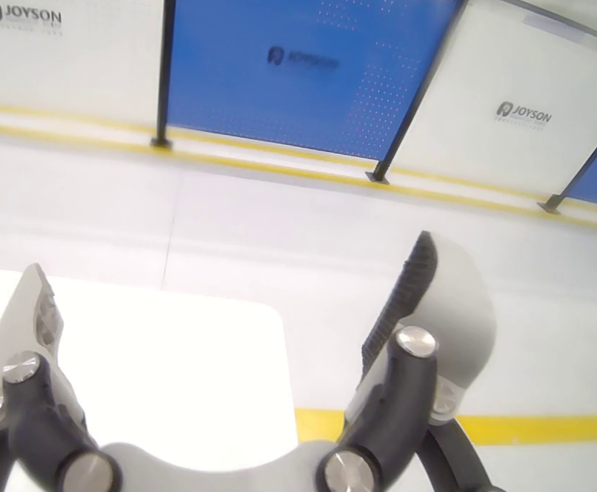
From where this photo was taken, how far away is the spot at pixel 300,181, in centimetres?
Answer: 216.5 centimetres.
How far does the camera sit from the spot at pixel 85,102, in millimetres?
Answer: 1823 millimetres.
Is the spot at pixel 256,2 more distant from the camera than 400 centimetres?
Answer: No.
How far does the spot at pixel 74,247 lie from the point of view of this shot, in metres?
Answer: 1.250 metres.
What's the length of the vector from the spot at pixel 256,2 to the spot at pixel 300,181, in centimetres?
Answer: 98.3 centimetres.
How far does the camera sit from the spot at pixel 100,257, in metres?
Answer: 1.263 metres.
